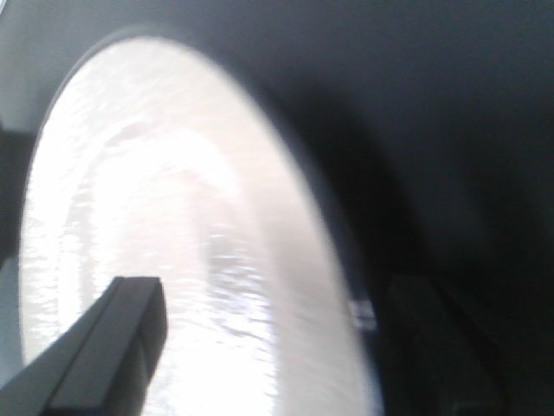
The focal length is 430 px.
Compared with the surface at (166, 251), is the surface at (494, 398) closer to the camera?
Yes.
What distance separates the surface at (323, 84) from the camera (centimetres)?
14.3 centimetres.
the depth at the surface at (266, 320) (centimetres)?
13.8 centimetres.
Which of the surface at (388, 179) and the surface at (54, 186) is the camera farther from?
The surface at (54, 186).
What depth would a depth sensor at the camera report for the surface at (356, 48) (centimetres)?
13.4 centimetres.
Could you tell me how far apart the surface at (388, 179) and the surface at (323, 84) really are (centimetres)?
4.0 centimetres.
